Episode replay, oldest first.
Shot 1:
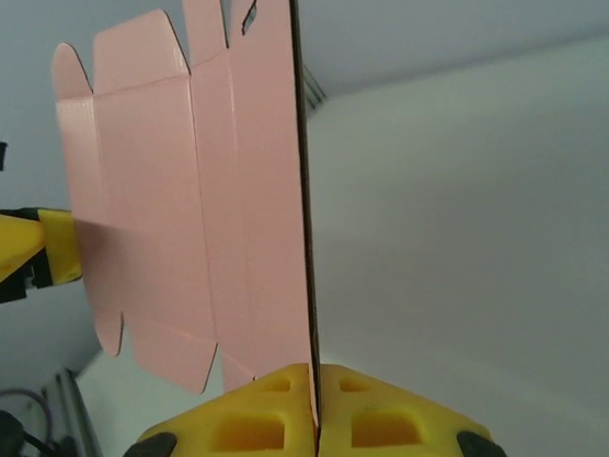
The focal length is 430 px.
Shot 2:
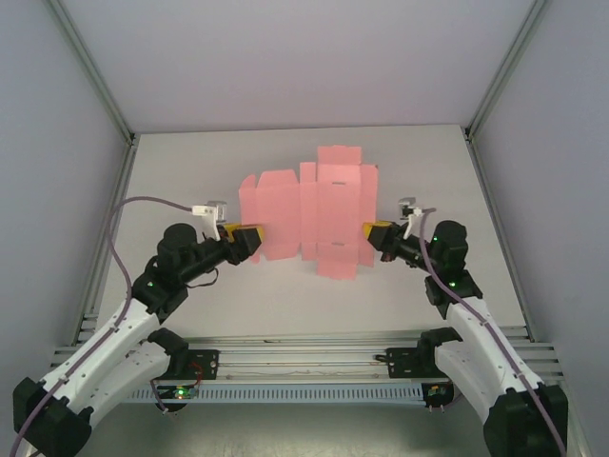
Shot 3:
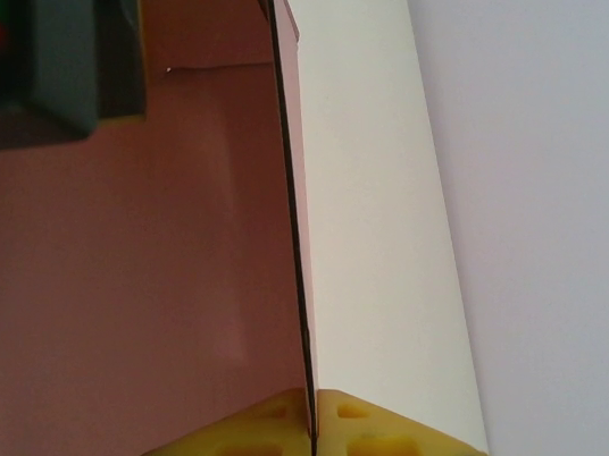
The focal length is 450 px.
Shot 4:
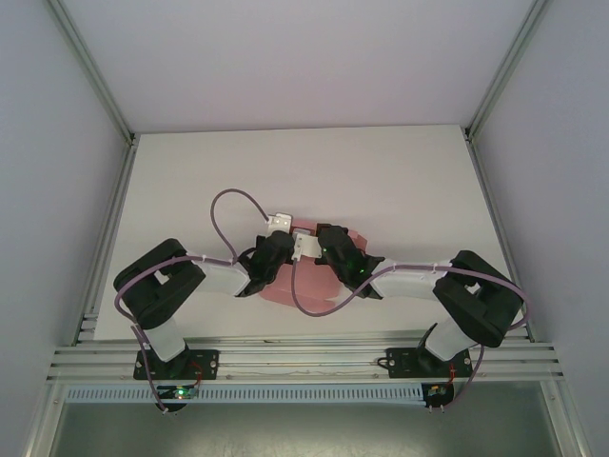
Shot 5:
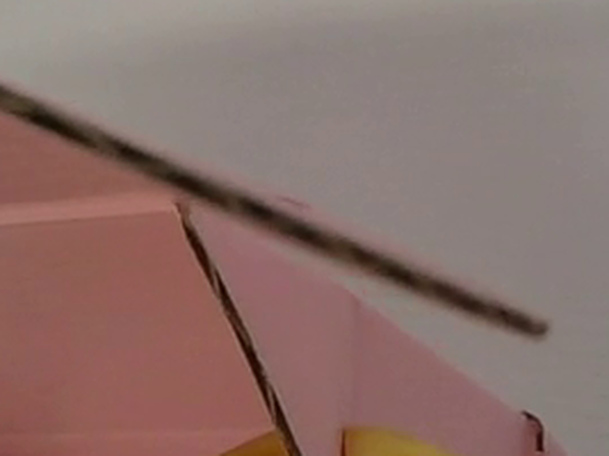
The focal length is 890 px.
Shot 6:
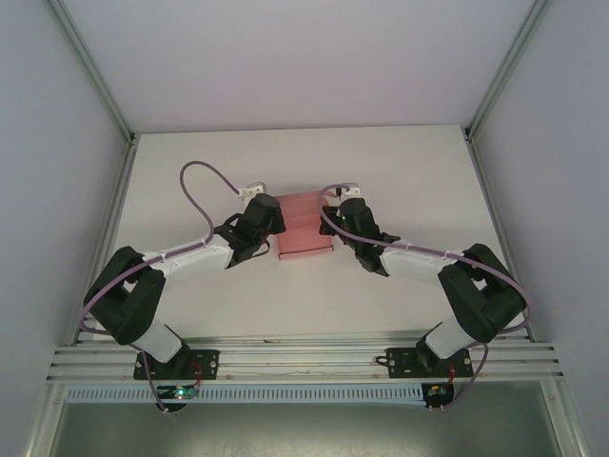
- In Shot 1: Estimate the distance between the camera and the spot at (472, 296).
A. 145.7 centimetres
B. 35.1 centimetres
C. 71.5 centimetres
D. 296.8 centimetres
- B
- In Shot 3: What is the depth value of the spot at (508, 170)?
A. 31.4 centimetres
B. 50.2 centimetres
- B
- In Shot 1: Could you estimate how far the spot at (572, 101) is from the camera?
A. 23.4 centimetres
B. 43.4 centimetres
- B
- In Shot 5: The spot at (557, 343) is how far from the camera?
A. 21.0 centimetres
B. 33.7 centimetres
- A
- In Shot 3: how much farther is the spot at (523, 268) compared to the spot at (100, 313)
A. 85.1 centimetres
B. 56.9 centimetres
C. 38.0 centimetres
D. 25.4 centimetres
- C
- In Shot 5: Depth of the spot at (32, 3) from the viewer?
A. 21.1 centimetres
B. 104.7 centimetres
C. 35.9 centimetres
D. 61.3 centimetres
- C
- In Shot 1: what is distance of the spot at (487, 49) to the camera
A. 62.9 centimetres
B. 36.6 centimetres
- A
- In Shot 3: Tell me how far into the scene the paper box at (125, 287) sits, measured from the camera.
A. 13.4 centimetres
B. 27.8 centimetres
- A
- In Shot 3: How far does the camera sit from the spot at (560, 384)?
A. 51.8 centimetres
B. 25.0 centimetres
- A
